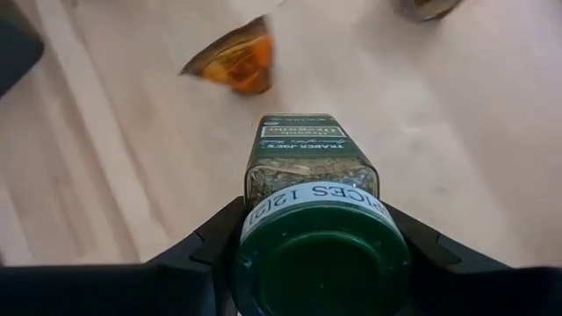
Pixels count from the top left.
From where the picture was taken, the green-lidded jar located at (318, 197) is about 6.6 centimeters away.
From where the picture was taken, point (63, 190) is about 36.1 centimeters away.
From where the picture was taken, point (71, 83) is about 37.0 centimeters away.
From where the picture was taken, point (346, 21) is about 31.6 centimeters away.
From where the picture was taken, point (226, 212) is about 8.8 centimeters away.
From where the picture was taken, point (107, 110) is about 35.8 centimeters away.
